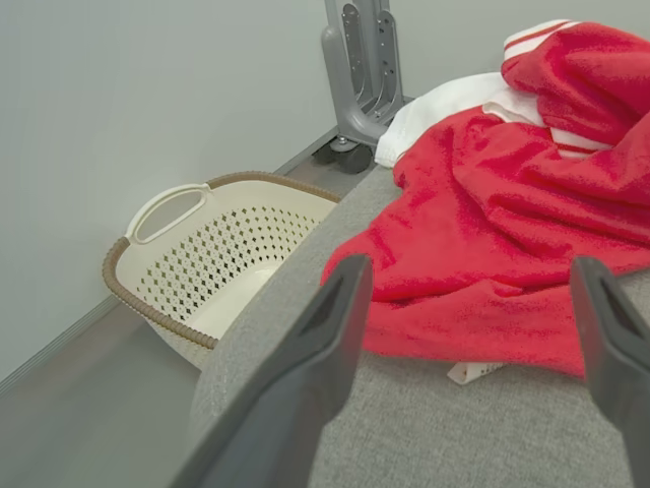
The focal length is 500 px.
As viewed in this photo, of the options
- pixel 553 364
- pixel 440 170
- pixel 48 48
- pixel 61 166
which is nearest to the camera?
pixel 553 364

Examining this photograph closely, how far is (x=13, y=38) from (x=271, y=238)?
372mm

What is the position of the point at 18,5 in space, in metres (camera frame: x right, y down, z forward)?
(-0.266, -0.212, 0.504)

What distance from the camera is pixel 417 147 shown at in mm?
273

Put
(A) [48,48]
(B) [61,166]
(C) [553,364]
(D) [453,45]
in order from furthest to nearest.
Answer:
(D) [453,45], (B) [61,166], (A) [48,48], (C) [553,364]

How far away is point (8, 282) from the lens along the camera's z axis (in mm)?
584

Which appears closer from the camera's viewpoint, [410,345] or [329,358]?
[329,358]

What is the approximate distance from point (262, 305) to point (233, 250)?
0.51 m

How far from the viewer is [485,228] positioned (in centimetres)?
21.9

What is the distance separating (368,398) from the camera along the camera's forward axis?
0.669ft

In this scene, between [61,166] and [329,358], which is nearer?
[329,358]

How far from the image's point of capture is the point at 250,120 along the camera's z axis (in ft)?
2.53

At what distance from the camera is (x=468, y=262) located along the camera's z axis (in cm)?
20.3

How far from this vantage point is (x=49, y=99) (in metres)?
0.55

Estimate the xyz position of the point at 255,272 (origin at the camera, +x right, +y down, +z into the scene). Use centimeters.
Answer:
(-9.9, 4.3, 79.0)

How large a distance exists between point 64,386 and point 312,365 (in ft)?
2.46

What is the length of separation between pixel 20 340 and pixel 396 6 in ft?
2.43

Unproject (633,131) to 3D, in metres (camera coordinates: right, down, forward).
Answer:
(0.123, -0.046, 0.177)

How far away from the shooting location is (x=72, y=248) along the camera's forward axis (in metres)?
0.62

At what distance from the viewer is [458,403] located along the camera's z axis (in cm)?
18.7

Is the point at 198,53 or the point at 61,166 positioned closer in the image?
the point at 61,166

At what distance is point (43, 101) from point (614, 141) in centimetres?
53.2

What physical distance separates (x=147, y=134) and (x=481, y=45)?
0.54 metres
